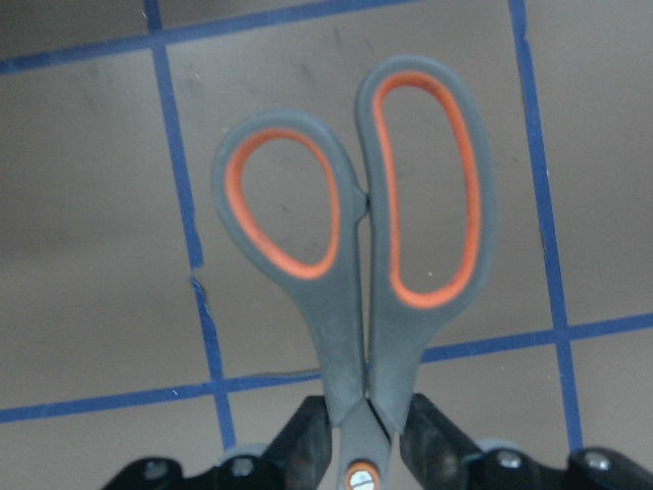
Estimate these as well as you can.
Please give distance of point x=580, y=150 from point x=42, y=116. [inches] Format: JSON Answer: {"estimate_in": 14.3}
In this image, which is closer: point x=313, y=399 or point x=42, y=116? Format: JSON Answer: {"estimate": "point x=313, y=399"}
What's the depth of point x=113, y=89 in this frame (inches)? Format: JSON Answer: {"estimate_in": 12.6}
